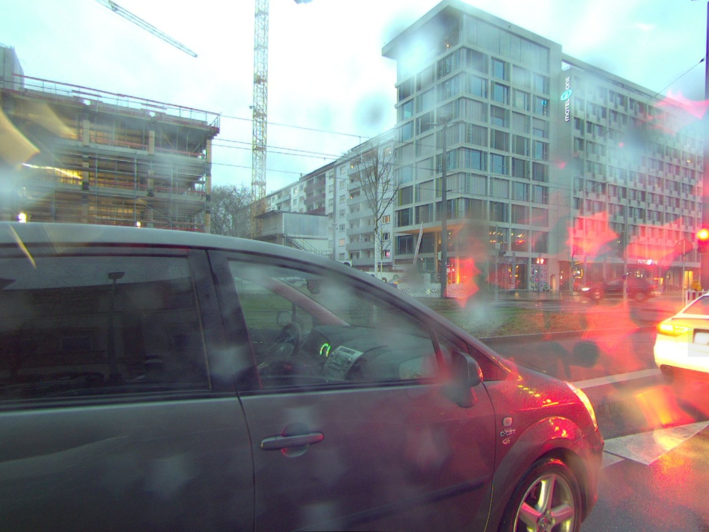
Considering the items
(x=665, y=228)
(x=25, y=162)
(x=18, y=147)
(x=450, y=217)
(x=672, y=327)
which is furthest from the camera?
(x=665, y=228)

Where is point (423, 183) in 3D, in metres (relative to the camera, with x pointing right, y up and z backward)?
(9.69, 11.11, -61.71)

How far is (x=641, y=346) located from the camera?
5810 mm

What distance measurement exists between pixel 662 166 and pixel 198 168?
77.6 m

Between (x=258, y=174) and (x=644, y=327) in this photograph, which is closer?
(x=644, y=327)

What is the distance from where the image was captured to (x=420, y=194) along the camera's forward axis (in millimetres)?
62005

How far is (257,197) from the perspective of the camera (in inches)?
2586

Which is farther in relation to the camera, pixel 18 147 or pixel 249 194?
pixel 249 194

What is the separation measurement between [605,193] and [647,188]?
12.0m

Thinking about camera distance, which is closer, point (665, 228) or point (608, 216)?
point (608, 216)

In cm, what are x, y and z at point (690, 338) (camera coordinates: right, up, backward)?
(412, -86, -546)

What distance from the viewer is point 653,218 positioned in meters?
76.8

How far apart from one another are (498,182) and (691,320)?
5743 cm

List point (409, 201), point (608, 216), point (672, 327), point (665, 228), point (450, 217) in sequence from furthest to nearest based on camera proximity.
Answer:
point (665, 228) > point (608, 216) > point (409, 201) > point (450, 217) > point (672, 327)

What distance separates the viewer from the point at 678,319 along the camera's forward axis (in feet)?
18.5

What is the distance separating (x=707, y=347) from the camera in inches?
209

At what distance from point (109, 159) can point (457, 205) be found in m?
39.6

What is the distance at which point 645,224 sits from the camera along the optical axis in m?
74.8

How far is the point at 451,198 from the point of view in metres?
56.8

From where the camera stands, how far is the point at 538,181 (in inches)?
2504

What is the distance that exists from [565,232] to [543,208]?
4590mm

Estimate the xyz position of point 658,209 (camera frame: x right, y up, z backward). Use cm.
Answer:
(5250, 930, -7699)

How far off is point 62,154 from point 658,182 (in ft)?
290
